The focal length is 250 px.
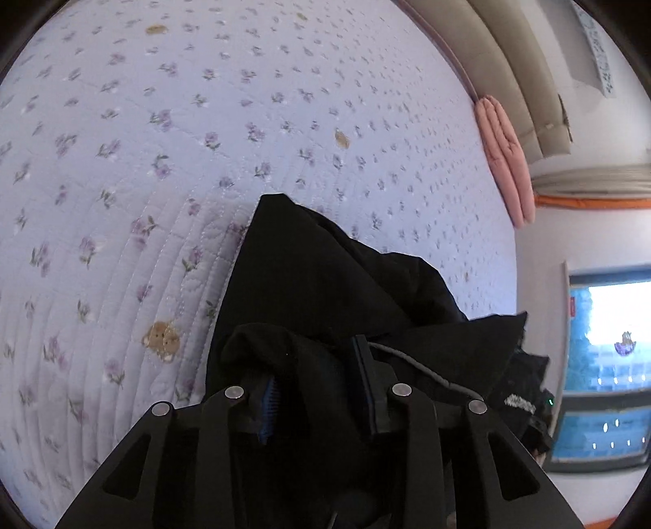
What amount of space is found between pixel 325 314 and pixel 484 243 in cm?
56.8

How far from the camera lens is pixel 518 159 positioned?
2.628 ft

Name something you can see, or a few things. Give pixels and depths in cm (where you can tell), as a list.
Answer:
- folded pink blanket (505,159): 84.2 cm
- beige headboard (509,69)
- window (606,366)
- large black garment (309,277)

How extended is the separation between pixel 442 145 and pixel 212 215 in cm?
48.4

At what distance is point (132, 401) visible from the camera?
95 millimetres

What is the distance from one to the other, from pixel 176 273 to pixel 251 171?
86 millimetres

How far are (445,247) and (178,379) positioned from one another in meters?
0.367

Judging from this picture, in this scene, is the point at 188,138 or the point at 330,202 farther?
the point at 330,202

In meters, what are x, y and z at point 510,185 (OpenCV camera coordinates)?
(0.892, -0.426, 0.882)

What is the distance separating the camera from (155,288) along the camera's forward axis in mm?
113

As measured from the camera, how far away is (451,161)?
0.437m

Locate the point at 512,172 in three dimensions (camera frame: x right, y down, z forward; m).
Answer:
(0.908, -0.490, 0.864)

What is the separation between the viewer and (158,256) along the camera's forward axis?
0.378ft

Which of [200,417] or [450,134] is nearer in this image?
[200,417]

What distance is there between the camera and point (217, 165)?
14.2 cm

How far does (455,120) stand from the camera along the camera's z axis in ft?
1.864

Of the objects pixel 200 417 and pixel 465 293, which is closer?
pixel 200 417

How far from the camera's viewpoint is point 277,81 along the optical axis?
0.177 metres
